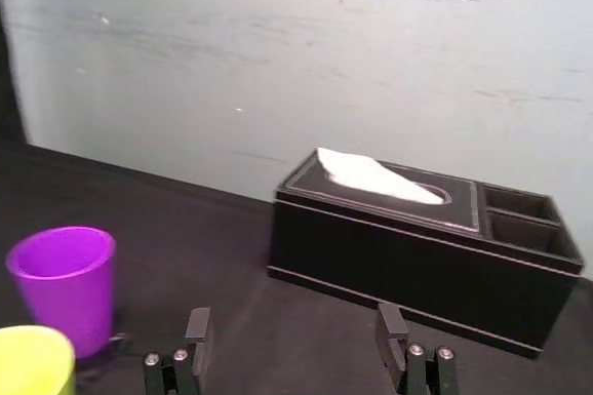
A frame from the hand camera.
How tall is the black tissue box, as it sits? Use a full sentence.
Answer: In this pose, the height of the black tissue box is 9.6 cm.
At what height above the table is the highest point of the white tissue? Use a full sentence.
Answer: The top of the white tissue is 11.2 cm above the table.
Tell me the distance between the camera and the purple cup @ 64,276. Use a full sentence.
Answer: From the lens, the purple cup @ 64,276 is about 25.1 cm away.
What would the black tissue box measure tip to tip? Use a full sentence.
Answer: At full length, the black tissue box measures close to 23.2 cm.
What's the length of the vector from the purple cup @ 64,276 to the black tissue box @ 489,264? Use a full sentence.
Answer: The purple cup @ 64,276 and the black tissue box @ 489,264 are 30.0 cm apart.
